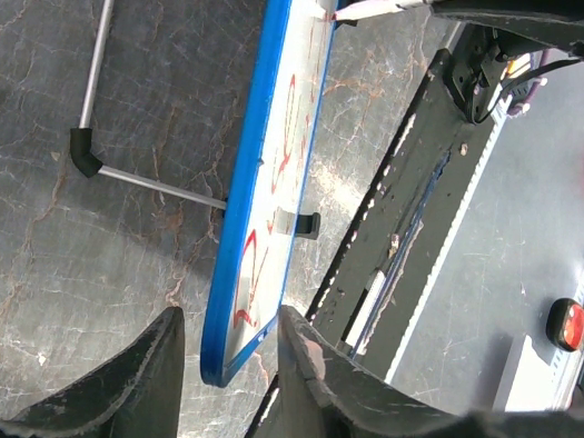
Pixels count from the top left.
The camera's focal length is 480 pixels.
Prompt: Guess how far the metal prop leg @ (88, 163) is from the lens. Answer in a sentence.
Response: It's about 250 millimeters away.

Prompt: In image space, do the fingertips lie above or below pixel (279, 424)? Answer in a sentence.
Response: The fingertips appear above pixel (279, 424) in the image.

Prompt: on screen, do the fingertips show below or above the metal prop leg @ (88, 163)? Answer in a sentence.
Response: The fingertips appear below the metal prop leg @ (88, 163) in the image.

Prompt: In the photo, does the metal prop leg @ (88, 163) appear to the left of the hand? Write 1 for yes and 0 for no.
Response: 1

